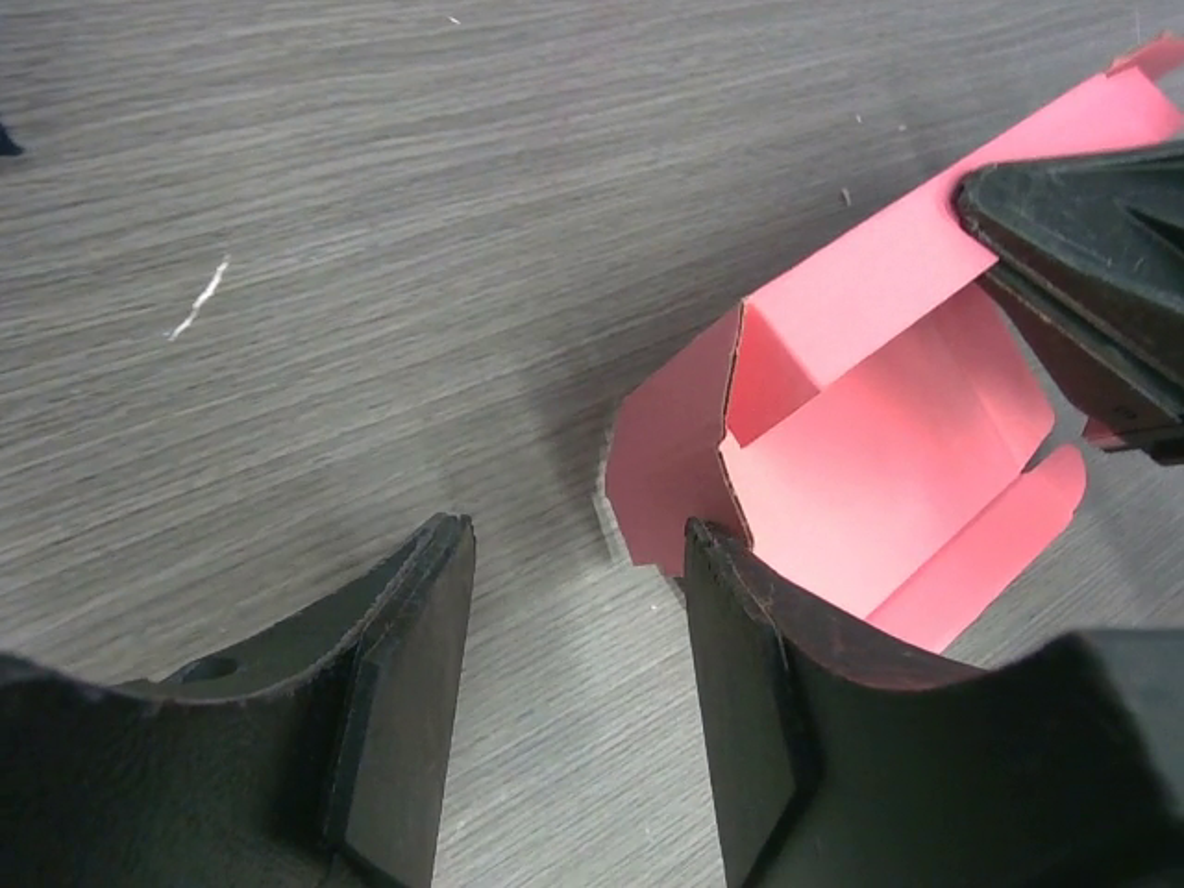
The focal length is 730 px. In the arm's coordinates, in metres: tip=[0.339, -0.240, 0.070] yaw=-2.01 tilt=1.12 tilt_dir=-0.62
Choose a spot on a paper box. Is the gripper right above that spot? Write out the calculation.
Paper box: pixel (857, 420)
Where the gripper would land: (509, 553)
Error right in the image ~ 0.120 m
Error up in the image ~ 0.046 m
Image right, in the arm's axes = (cos(yaw), sin(yaw)) = (cos(-2.01), sin(-2.01)) = (-0.425, -0.905)
Image up, in the arm's axes = (-sin(yaw), cos(yaw)) = (0.905, -0.425)
Move = error right * image right + error up * image up = 0.120 * (-0.425, -0.905) + 0.046 * (0.905, -0.425) = (-0.009, -0.128) m
New position = tip + move = (0.339, -0.240) + (-0.009, -0.128) = (0.330, -0.368) m
Length of the move = sqrt((-0.009)**2 + (-0.128)**2) = 0.128 m
Lined up (within 0.02 m)? 0.128 >= 0.02, so no
